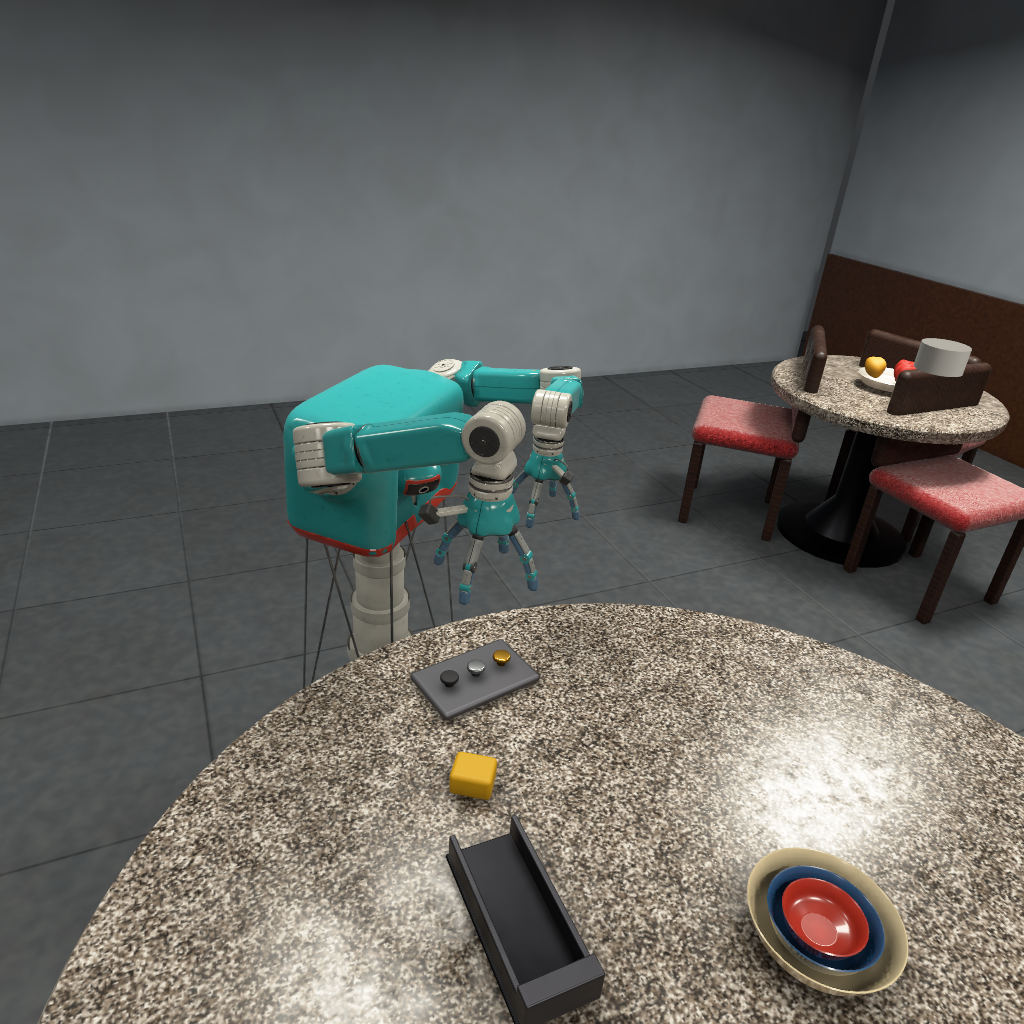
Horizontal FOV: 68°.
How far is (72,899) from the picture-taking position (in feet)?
6.063

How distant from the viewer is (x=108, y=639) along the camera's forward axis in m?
2.693

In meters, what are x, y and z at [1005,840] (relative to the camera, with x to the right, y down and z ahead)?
(0.804, 0.535, 1.235)

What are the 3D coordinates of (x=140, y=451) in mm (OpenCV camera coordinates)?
(-1975, -322, 4027)

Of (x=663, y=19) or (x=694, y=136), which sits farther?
(x=694, y=136)

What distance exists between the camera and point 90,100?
368.9 centimetres

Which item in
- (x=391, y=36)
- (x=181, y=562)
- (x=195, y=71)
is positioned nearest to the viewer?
(x=181, y=562)

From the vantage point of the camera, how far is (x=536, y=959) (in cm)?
100.6

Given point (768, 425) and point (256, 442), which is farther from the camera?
point (256, 442)

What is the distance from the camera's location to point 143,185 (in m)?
3.939

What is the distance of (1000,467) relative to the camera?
15.212 ft

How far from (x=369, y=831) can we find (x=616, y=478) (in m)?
3.141

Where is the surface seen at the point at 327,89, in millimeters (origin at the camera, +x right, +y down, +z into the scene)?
(-993, -2273, 4077)

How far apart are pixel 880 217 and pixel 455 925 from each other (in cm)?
571.9

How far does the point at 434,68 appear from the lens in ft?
13.918

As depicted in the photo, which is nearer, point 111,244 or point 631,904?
point 631,904

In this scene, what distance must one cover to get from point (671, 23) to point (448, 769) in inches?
194.76

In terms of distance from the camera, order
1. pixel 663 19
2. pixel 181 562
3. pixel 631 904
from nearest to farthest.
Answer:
1. pixel 631 904
2. pixel 181 562
3. pixel 663 19

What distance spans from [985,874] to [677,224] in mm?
4921

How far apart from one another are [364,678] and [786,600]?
225.8 centimetres

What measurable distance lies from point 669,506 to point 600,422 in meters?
1.126

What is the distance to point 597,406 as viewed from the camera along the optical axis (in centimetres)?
509.1

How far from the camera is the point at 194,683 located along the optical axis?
2.529 metres
